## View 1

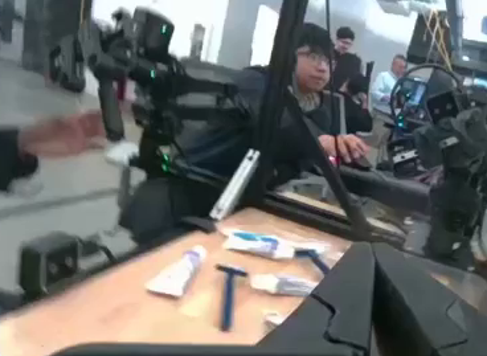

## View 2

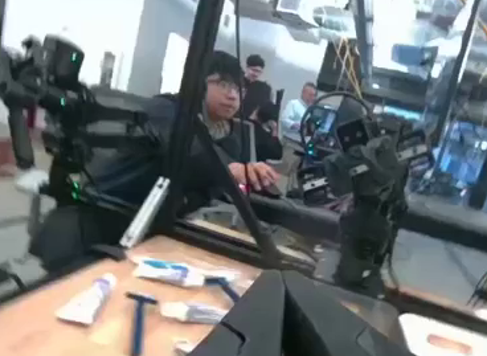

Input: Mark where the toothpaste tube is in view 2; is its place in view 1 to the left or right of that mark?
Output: right
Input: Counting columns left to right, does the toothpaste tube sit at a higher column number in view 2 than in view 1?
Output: no
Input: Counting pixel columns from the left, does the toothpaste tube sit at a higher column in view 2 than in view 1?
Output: no
